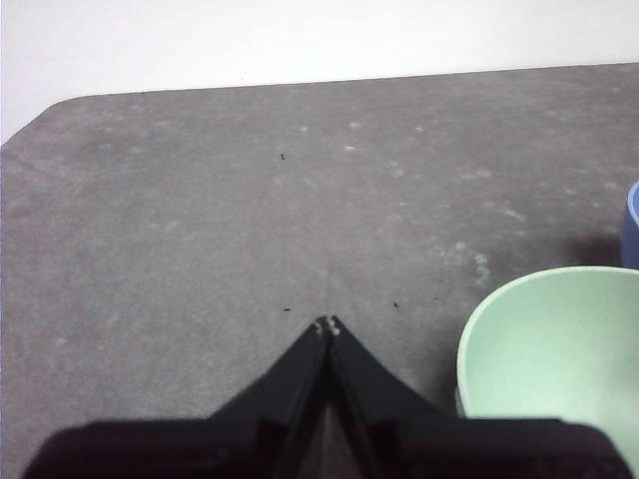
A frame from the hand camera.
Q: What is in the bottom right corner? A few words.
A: A pale green bowl.
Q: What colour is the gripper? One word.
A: Black
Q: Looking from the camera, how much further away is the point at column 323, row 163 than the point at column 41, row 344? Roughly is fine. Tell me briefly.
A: 209 millimeters more distance.
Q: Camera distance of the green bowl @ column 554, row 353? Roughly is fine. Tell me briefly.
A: 223 millimeters or so.
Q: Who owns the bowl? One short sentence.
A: I can't tell who owns it from the photo.
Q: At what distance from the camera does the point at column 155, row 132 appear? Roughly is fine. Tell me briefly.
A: The camera is 596 millimeters from the point at column 155, row 132.
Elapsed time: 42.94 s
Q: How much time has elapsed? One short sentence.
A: The elapsed time is 42.94 s.
